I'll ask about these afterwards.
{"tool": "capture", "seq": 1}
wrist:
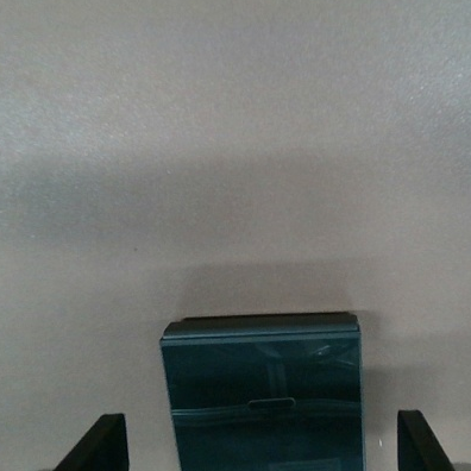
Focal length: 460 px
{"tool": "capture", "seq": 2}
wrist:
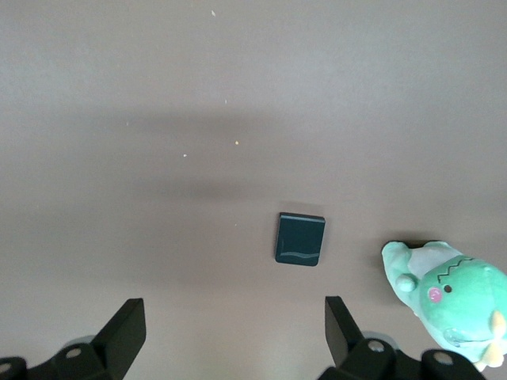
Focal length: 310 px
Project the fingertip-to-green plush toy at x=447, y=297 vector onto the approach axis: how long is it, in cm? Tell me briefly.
Roughly 17.0 cm ahead of the tips.
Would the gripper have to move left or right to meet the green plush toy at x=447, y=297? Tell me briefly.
From what I can see, right.
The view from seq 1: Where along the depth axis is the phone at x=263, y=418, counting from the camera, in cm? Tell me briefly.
16.6 cm or so.
